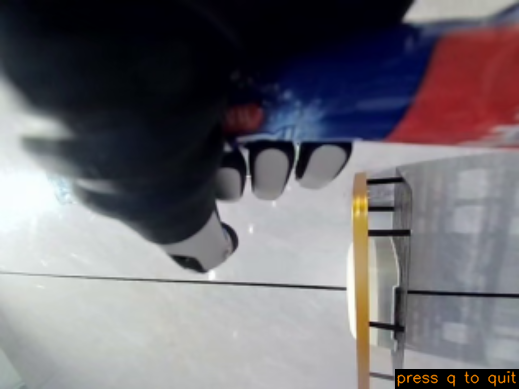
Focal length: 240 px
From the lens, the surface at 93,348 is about 732 mm away.
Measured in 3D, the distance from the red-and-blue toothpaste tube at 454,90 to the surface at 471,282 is 350 mm.
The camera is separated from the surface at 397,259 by 261 mm.
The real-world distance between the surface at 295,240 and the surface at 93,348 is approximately 768 mm.
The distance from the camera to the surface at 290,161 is 113 mm.
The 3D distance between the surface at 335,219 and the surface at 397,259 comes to 102 mm.
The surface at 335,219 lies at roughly 348 mm from the camera.
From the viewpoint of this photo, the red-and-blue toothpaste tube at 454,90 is 70 mm away.
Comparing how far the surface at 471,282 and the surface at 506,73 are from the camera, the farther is the surface at 471,282.
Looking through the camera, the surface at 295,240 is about 381 mm away.
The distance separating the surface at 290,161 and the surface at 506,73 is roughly 72 mm.
